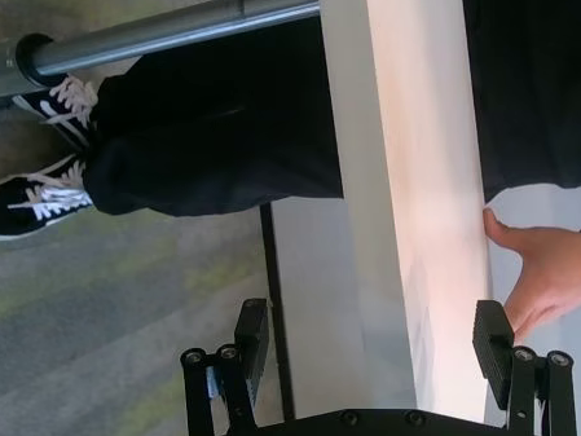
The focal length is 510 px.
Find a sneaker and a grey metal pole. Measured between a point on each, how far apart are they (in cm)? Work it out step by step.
Sneaker: pixel (17, 205), depth ≈ 82.2 cm
Grey metal pole: pixel (29, 62), depth ≈ 44.5 cm
Gap in the image plane ≈ 28.9 cm
Depth gap = 82.2 − 44.5 = 37.7 cm
Distance = √(gap in the image plane² + depth gap²) = √(28.9² + 37.7²) = 47.5 cm
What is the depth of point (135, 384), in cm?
109.2
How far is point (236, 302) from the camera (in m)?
1.46
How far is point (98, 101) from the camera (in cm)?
91.2
